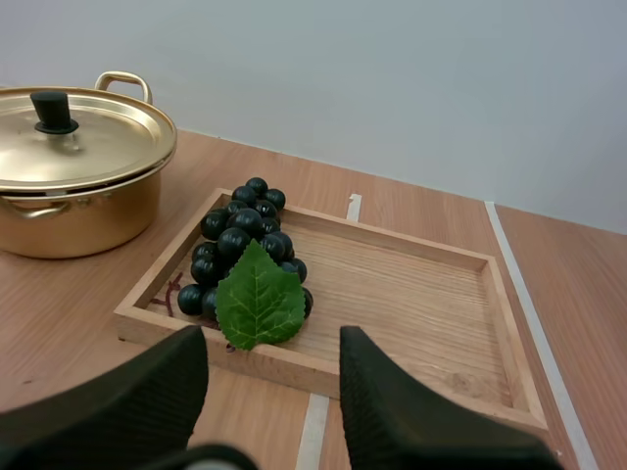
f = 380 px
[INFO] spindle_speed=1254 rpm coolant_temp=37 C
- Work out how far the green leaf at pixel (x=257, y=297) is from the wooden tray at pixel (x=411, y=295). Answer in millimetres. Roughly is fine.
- 139 mm.
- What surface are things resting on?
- A wooden tabletop
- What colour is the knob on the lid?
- The knob is black.
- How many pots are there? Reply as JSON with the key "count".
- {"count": 1}
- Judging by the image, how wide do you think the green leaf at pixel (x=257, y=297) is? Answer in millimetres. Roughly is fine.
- 54 mm.
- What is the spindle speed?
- 1254 rpm
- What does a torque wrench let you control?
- How tightly a fastener is turned
